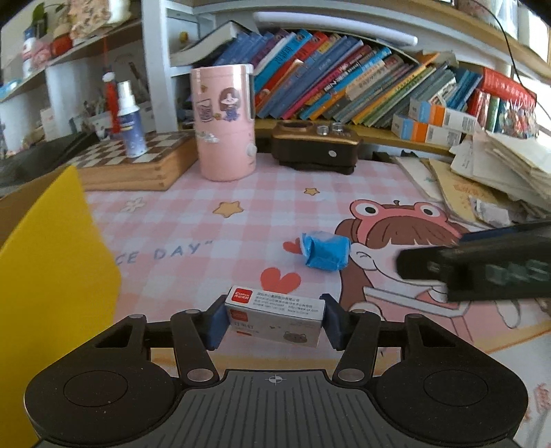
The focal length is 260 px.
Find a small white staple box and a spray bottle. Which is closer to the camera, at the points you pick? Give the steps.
Small white staple box: at (274, 316), depth: about 12.2 cm
Spray bottle: at (129, 112), depth: about 28.5 cm
Depths: 12.2 < 28.5
Closer to the camera: small white staple box
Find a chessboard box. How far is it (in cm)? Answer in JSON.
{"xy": [157, 174], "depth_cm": 31.9}
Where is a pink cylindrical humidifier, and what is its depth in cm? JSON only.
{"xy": [222, 95], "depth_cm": 27.7}
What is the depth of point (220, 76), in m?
0.26
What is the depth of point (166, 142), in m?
0.37
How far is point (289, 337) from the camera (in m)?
0.13
